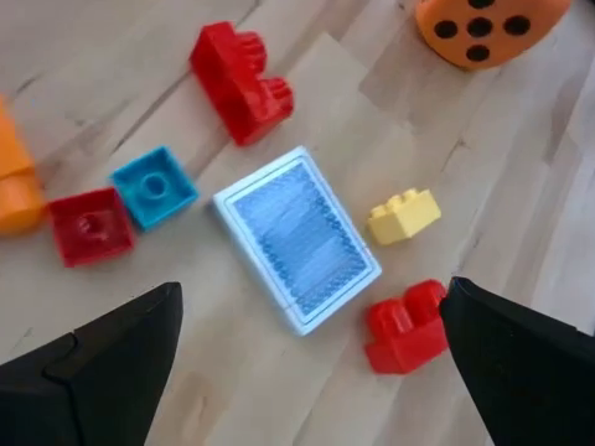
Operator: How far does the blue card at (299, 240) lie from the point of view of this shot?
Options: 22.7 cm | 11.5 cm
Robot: 22.7 cm
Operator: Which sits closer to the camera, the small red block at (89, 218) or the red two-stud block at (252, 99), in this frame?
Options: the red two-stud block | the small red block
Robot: the small red block
